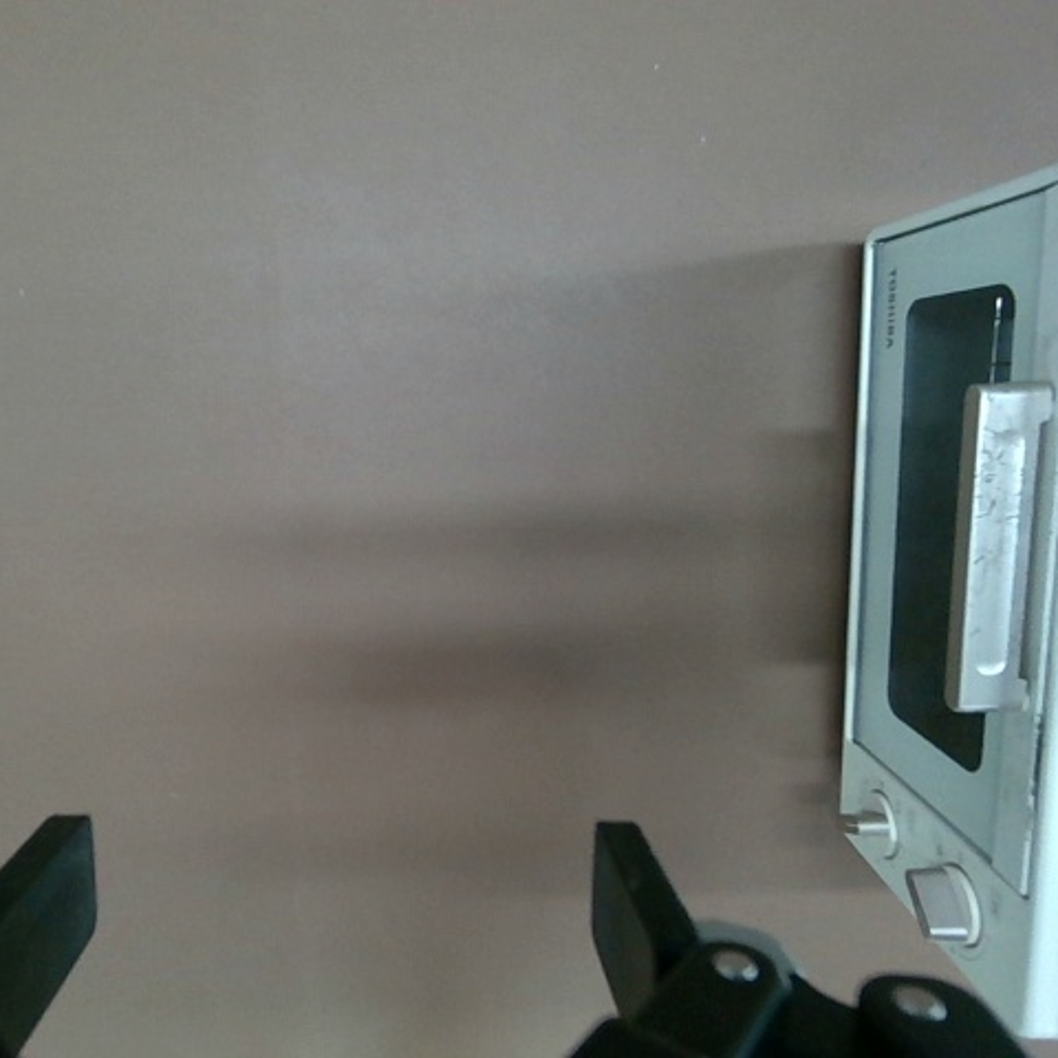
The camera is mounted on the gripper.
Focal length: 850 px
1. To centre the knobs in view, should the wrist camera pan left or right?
right
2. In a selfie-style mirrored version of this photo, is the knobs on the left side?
yes
